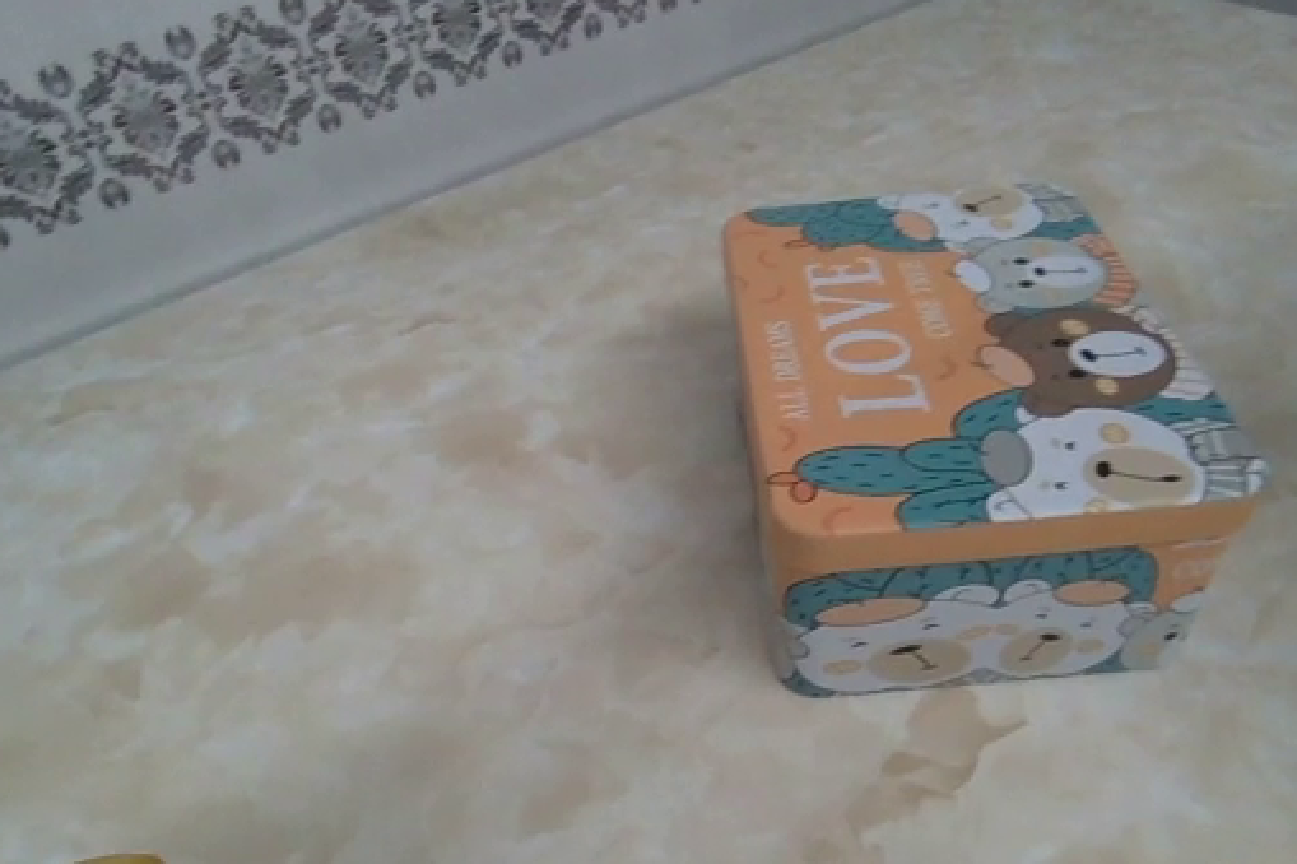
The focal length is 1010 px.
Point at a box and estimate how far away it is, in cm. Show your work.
Location: (1005, 480)
Edges: (753, 458), (1230, 410)
Size in pixels = √((1230 − 753)² + (458 − 410)²) = 479 px
Real size ≈ 13.1 cm
Distance from the camera = focal length × real size / size in pixels = 1010 × 13.1 / 479 = 27.6 cm
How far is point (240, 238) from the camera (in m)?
0.551
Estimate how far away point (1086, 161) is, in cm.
53.0
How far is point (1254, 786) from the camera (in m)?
0.273
